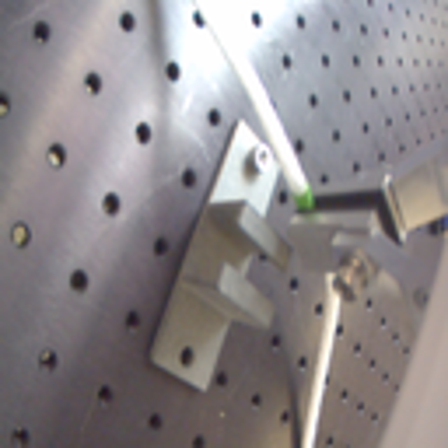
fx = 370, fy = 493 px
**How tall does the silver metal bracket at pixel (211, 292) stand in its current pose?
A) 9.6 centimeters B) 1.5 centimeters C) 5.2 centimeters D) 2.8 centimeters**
D

